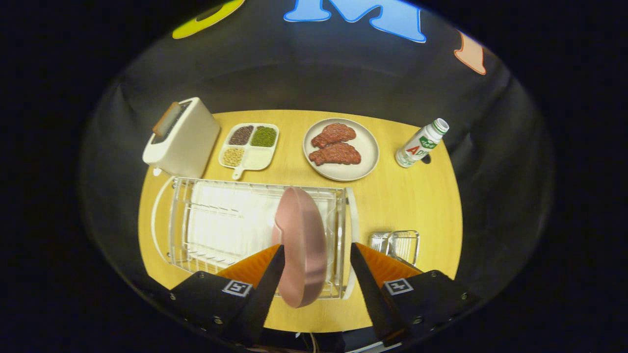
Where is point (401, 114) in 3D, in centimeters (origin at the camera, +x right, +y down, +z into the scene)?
(29.7, -28.1, 47.7)

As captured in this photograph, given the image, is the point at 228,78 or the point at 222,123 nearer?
the point at 228,78

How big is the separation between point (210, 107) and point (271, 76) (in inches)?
11.42

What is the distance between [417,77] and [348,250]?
574mm

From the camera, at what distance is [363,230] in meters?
0.346

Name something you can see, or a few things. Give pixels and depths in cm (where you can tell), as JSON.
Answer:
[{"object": "small bottle", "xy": [421, 142], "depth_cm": 30.7}, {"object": "pink plate", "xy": [300, 245]}, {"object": "small clear wire basket", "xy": [397, 244]}, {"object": "white wire dish rack", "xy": [216, 220]}, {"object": "white toaster", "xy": [181, 137]}, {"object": "round wooden table", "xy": [417, 195], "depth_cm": 39.0}]

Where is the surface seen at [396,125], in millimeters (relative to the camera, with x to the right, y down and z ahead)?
(279, -237, 499)

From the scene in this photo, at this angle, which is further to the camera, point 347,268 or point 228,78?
point 228,78

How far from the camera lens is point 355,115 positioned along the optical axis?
49.9 cm

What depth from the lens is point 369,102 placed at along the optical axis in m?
0.446

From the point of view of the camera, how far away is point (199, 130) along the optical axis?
0.321m

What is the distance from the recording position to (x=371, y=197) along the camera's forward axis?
38.0 cm

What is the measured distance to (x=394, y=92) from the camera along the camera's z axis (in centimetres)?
38.6

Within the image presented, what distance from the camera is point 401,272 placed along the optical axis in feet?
0.265

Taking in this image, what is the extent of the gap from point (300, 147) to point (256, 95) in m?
0.269

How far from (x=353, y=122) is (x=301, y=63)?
0.252 meters

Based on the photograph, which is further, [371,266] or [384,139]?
[384,139]

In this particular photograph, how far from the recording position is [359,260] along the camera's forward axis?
0.112 m
